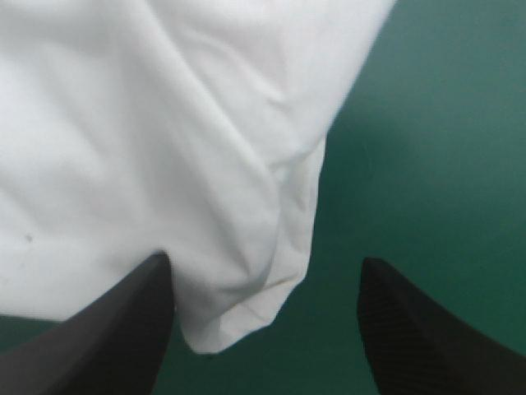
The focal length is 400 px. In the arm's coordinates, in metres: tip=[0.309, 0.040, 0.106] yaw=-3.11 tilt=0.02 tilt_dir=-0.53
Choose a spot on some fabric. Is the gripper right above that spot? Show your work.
Fabric: at (165, 123)
Spot straight below the gripper: (267, 237)
Error right in the image ~ -0.023 m
Error up in the image ~ 0.053 m
Image right, in the arm's axes = (cos(yaw), sin(yaw)) = (cos(-3.11), sin(-3.11)) = (-1.000, -0.032)
Image up, in the arm's axes = (-sin(yaw), cos(yaw)) = (0.032, -1.000)
Move = error right * image right + error up * image up = -0.023 * (-1.000, -0.032) + 0.053 * (0.032, -1.000) = (0.025, -0.052) m
Target = tip + move = (0.309, 0.040) + (0.025, -0.052) = (0.334, -0.012) m
Distance to move = sqrt(0.025**2 + (-0.052)**2) = 0.058 m
Lined up (within 0.02 m)? 0.058 >= 0.02, so no
